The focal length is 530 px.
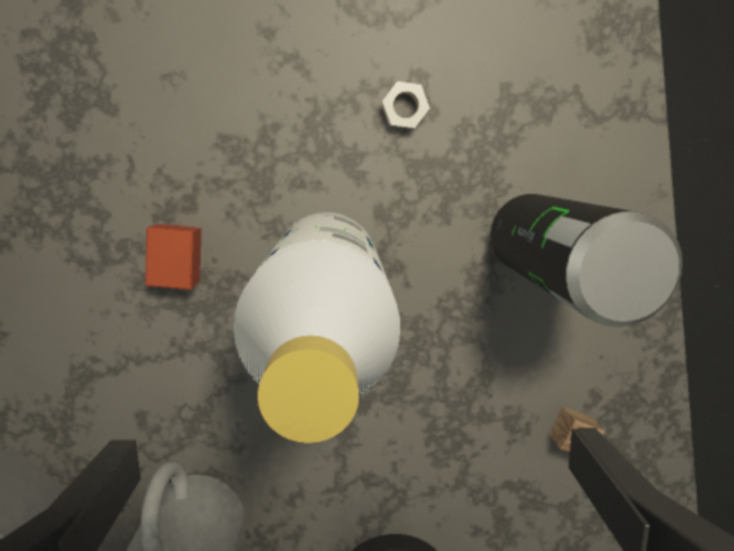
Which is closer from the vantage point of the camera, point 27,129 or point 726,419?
point 27,129

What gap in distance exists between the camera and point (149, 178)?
348mm

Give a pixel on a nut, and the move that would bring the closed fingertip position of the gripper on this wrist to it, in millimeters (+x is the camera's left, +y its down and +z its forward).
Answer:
[416, 95], offset (-33, -155, 201)

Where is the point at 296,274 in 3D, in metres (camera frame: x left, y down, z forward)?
(0.027, 0.000, 0.203)

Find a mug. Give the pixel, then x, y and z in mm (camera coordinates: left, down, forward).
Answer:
(188, 514), at (118, 157, 352)

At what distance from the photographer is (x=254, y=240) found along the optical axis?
0.360 m

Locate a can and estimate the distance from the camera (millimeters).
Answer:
[589,256], 234 millimeters

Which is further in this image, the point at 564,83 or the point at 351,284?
the point at 564,83

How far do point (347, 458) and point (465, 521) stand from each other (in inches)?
4.20

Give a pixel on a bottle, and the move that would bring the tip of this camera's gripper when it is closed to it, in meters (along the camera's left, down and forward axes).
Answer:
[323,306], offset (0.013, -0.033, 0.058)

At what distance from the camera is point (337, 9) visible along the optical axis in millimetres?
332

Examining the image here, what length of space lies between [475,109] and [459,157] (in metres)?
0.032

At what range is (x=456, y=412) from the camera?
0.394m

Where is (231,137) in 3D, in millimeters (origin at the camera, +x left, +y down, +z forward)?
(87, -89, 345)

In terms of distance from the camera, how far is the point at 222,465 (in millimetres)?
394

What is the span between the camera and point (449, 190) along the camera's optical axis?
1.177 ft

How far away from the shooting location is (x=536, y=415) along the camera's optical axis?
0.397 meters

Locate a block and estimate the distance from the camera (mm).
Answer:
(172, 256), 336 mm

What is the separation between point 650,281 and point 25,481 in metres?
0.410

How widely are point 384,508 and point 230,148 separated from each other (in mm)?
286

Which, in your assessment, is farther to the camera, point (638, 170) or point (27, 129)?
point (638, 170)

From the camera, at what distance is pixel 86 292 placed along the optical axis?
1.187ft
